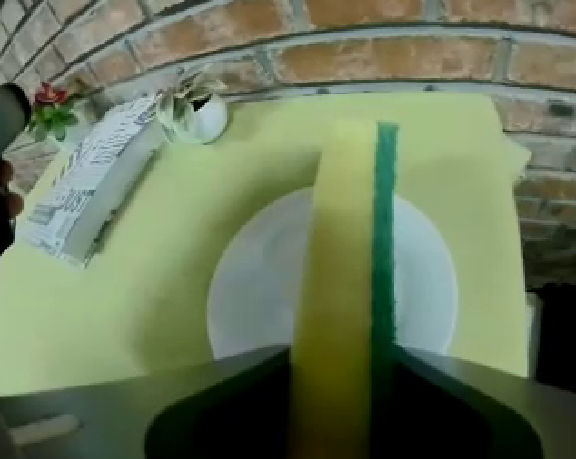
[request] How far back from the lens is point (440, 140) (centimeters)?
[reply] roughly 20.0 centimeters
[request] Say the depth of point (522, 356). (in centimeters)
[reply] roughly 10.7 centimeters
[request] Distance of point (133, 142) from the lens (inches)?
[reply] roughly 12.6 inches
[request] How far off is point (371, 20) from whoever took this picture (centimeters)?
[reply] roughly 19.9 centimeters
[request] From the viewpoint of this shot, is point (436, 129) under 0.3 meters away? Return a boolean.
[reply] true
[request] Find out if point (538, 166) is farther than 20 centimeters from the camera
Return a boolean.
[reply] true
